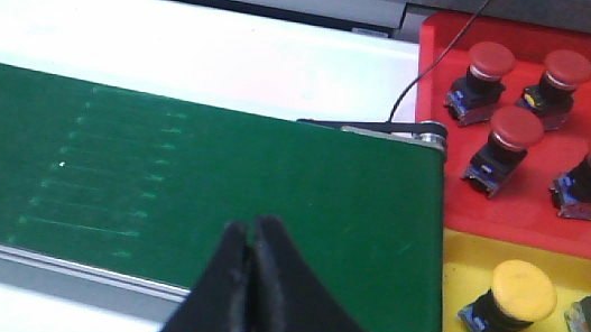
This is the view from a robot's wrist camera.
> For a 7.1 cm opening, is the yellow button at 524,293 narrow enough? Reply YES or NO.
YES
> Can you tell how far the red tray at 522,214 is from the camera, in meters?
0.456
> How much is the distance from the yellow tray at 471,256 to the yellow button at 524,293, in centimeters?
8.7
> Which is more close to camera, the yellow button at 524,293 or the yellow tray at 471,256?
yellow button
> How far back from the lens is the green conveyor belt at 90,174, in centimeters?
39.2
